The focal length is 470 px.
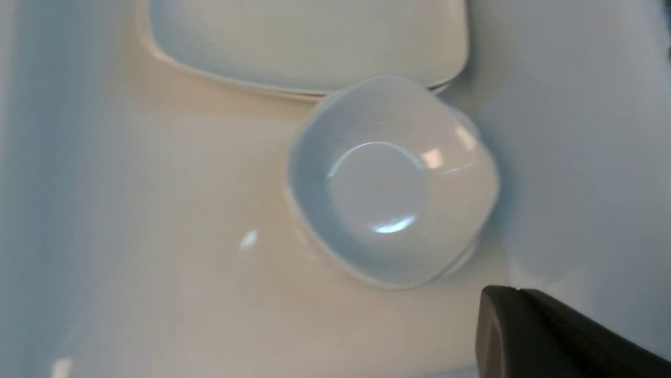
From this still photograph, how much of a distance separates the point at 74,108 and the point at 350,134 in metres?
0.185

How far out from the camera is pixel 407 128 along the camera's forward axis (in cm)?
31.6

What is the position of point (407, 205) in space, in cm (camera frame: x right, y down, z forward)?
(4.6, 0.7, 31.5)

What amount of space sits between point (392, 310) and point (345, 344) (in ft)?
0.129

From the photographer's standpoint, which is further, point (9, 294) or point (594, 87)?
point (594, 87)

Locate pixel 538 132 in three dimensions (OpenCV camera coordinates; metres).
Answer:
(0.165, -0.052, 0.390)

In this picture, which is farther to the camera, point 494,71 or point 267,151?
point 494,71

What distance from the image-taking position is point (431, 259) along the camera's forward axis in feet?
0.980

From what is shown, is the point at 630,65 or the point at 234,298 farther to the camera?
the point at 630,65

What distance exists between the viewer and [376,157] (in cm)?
31.7

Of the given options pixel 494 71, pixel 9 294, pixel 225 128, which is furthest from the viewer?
pixel 494 71

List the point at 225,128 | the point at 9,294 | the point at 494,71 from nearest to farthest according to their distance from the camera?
1. the point at 9,294
2. the point at 225,128
3. the point at 494,71

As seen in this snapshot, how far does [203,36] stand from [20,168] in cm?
14.5

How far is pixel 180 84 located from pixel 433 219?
201mm

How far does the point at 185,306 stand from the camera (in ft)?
0.964

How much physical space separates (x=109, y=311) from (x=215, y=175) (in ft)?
0.348

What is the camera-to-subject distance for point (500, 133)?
38.0 centimetres

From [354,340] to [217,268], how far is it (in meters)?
0.101

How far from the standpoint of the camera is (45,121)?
12.25 inches

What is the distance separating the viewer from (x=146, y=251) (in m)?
0.299

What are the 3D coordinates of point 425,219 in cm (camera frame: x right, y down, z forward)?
(5.9, 1.6, 31.4)

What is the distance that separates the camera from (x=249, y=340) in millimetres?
296

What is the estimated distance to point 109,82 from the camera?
328 millimetres
